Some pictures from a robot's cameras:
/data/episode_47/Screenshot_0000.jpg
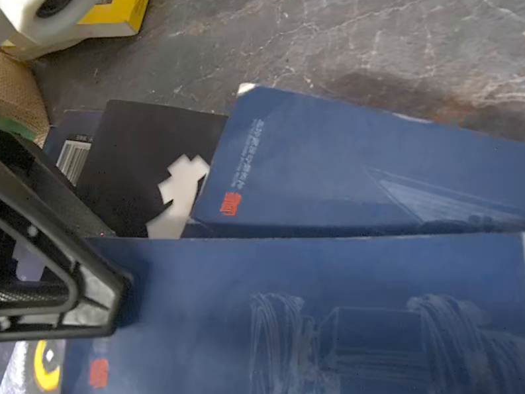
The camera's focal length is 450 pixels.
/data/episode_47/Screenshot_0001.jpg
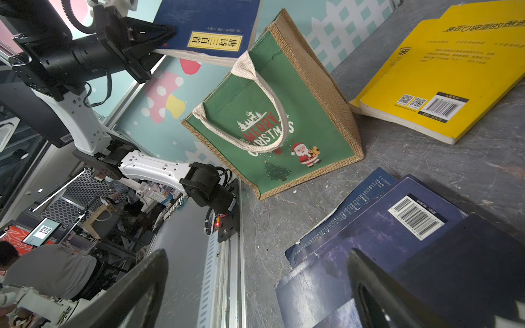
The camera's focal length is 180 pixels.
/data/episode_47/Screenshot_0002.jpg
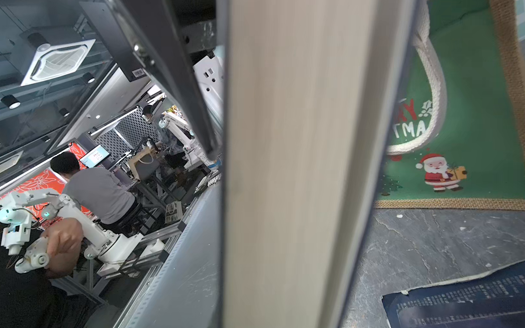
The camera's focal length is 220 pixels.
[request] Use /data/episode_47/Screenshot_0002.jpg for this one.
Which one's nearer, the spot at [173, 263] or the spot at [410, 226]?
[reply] The spot at [410, 226], it seems.
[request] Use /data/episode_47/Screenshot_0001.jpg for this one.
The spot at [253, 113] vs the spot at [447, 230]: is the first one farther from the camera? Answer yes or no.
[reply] yes
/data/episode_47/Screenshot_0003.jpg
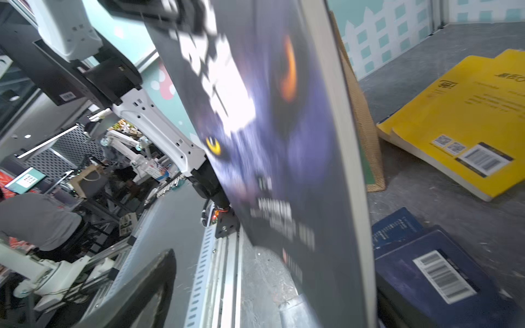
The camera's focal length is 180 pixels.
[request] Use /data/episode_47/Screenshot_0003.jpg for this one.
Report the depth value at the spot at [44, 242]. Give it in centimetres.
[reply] The depth is 177.1 centimetres.
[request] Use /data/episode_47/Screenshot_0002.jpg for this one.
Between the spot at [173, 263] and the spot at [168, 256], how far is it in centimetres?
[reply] Looks like 6.4 centimetres.
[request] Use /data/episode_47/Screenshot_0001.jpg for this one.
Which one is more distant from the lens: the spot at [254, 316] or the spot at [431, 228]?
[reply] The spot at [254, 316], it's more distant.
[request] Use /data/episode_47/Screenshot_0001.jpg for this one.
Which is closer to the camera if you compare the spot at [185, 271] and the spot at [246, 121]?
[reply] The spot at [246, 121] is the nearer one.
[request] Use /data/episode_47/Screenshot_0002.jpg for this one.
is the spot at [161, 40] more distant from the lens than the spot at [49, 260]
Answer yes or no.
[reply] no
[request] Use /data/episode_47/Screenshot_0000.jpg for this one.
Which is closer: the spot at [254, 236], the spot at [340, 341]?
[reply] The spot at [340, 341] is closer.
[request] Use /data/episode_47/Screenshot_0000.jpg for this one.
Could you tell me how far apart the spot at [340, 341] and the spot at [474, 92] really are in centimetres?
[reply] The distance is about 9.2 centimetres.
